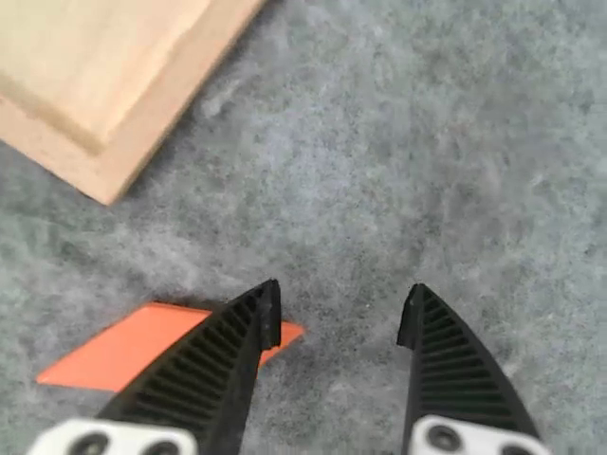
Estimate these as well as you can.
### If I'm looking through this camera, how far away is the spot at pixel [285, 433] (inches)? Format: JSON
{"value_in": 5.7}

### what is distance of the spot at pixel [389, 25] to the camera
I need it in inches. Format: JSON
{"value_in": 5.4}

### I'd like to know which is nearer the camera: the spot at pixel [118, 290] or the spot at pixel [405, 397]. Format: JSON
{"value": "spot at pixel [118, 290]"}

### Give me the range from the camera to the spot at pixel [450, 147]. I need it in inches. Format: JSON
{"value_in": 5.7}

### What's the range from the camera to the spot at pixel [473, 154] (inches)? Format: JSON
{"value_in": 5.8}

